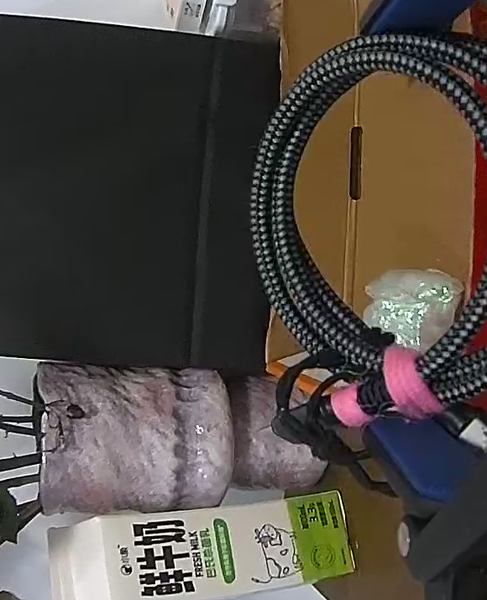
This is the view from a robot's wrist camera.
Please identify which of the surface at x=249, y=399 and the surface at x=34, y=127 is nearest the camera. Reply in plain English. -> Depth-wise, of the surface at x=249, y=399 and the surface at x=34, y=127, the nearer is the surface at x=34, y=127.
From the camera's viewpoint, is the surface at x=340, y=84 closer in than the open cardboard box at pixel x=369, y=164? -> yes
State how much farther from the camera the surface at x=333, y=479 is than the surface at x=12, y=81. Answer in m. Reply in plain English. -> Along the viewing axis, the surface at x=333, y=479 lies beyond the surface at x=12, y=81 by 0.112 meters.
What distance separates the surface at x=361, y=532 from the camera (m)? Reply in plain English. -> The camera sees the surface at x=361, y=532 at a depth of 0.465 meters.
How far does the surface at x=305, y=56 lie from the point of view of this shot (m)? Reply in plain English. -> From where the picture was taken, the surface at x=305, y=56 is about 0.461 meters away.
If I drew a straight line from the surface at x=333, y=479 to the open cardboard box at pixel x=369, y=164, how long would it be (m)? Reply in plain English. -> The 3D distance between the surface at x=333, y=479 and the open cardboard box at pixel x=369, y=164 comes to 0.260 meters.
